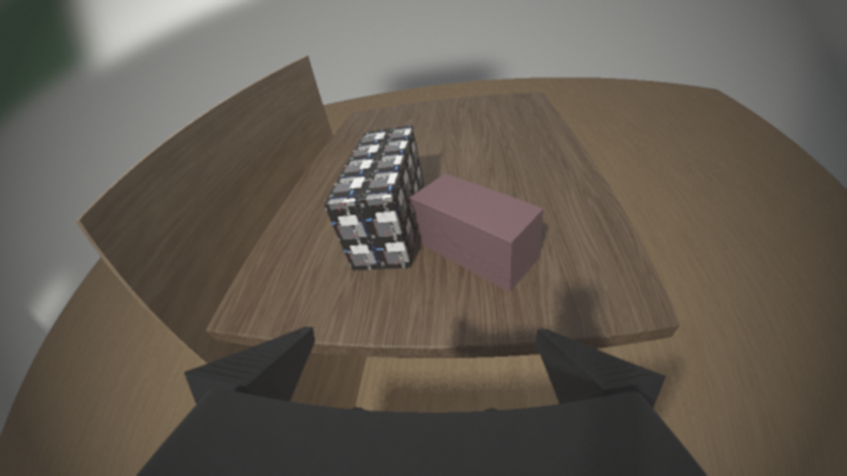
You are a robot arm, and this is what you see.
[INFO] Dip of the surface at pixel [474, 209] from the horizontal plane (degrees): 0 degrees
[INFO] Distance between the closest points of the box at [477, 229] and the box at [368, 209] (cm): 0.9 centimetres
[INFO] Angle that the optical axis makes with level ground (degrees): 40 degrees
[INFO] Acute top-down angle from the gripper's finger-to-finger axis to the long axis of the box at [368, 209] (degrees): 86 degrees
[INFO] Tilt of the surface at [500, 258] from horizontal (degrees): 90 degrees
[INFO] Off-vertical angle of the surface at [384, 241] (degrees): 0 degrees
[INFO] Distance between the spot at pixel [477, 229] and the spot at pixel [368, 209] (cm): 13.1 centimetres
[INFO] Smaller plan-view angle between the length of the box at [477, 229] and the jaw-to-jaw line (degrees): 44 degrees
